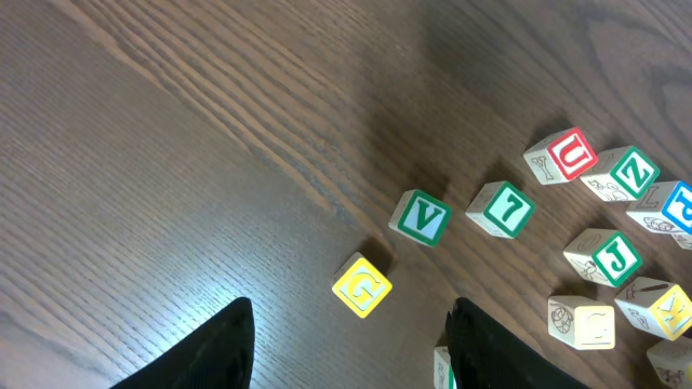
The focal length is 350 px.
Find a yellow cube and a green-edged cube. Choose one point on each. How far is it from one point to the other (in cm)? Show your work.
Yellow cube: at (361, 287), depth: about 23.2 cm
Green-edged cube: at (501, 210), depth: about 24.2 cm
Difference in the image plane: about 10.9 cm
Depth difference = 24.2 - 23.2 = 1.0 cm
Distance = sqrt(difference in the image plane^2 + depth difference^2) = sqrt(10.9^2 + 1.0^2) = 10.9 cm
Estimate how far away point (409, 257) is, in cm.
26.6
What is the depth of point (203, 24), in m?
0.261
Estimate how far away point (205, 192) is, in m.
0.256
